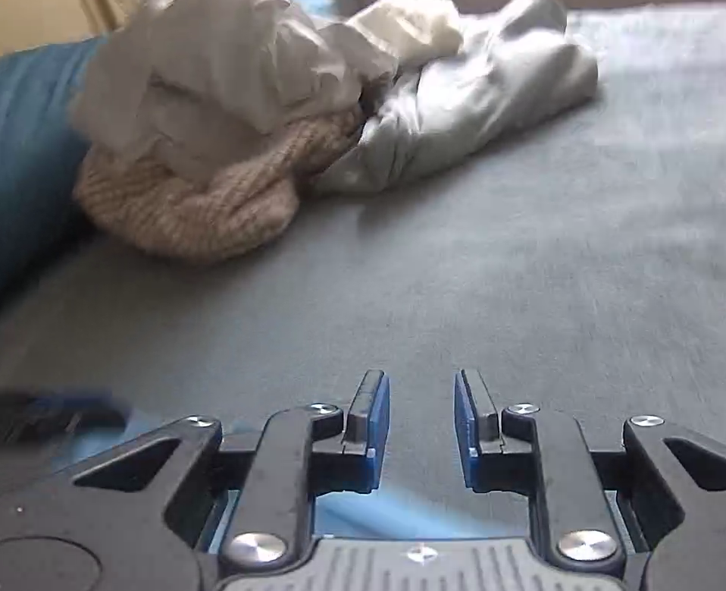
Determine whether the spot at (x=243, y=394) or the spot at (x=67, y=152) is closer to the camera.
Answer: the spot at (x=243, y=394)
Determine whether the spot at (x=643, y=289) or the spot at (x=154, y=188) is closer to the camera.
Answer: the spot at (x=643, y=289)
Determine whether the spot at (x=277, y=438) or the spot at (x=474, y=63) is closer to the camera.
Answer: the spot at (x=277, y=438)
what depth is the spot at (x=27, y=183) at
Answer: Estimated at 62.8 cm.
Not the pixel distance, the real one: how far is the spot at (x=643, y=289) from the spot at (x=277, y=438)?
Answer: 26.5 cm
